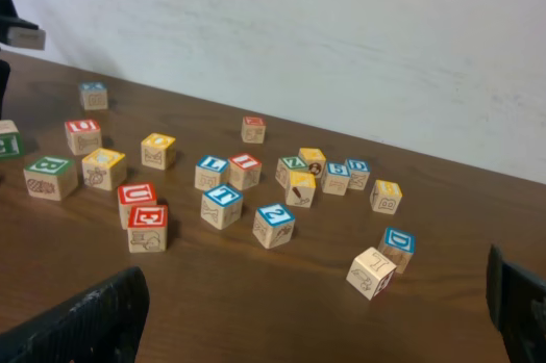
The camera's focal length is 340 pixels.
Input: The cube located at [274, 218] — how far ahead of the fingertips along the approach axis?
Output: 212 mm
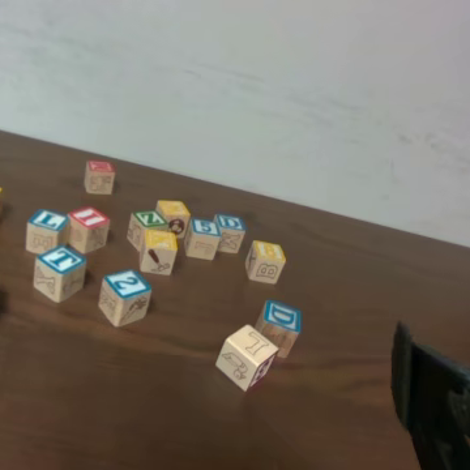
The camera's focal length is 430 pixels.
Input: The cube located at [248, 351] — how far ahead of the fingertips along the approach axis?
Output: 173 mm
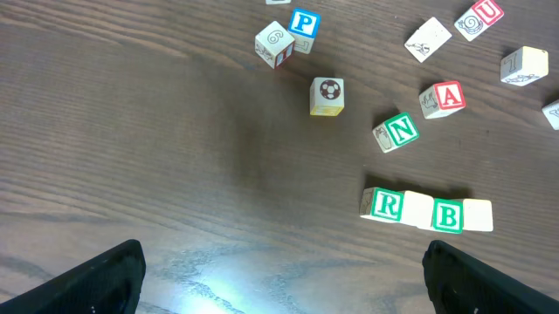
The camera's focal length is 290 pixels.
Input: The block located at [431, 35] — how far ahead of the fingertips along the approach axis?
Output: 264 mm
